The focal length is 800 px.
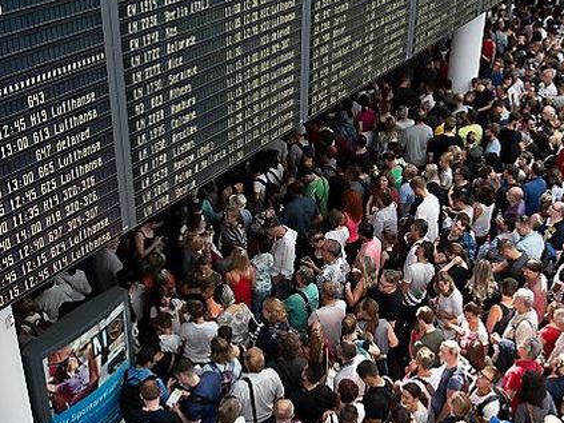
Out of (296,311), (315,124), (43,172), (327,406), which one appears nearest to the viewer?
(43,172)

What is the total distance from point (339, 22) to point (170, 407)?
11.7 ft

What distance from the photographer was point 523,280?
6936 mm

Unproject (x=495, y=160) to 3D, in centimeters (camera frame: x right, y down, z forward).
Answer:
(257, -61, 947)

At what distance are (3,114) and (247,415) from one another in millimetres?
2785

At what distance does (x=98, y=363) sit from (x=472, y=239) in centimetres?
386

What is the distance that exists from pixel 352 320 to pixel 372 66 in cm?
304

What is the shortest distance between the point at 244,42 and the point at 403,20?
3062 millimetres

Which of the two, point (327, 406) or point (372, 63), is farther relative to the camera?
point (372, 63)

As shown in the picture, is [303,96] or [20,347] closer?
[20,347]

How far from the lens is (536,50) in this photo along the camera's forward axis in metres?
13.4

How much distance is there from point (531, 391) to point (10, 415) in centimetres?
356

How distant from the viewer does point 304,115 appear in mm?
6905

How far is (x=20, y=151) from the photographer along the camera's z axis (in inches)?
169

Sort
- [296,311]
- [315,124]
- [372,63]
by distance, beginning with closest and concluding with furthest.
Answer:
1. [296,311]
2. [372,63]
3. [315,124]

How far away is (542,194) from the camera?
8469 mm

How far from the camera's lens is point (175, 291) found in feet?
22.7

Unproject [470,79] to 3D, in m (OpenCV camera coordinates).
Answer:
(2.91, -2.04, 12.21)

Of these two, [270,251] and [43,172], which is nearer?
[43,172]

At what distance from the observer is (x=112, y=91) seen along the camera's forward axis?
4.74 m

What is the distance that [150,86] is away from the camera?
16.4 feet

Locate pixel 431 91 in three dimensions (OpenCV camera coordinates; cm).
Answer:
(219, -176, 1160)

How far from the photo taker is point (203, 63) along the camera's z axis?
5.43m
